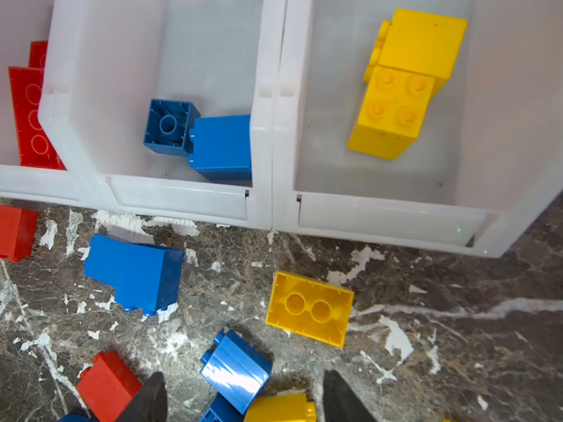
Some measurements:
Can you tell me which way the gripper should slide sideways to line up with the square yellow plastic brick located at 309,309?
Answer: Right.
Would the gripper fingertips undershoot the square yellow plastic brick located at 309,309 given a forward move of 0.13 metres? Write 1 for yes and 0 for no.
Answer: 0
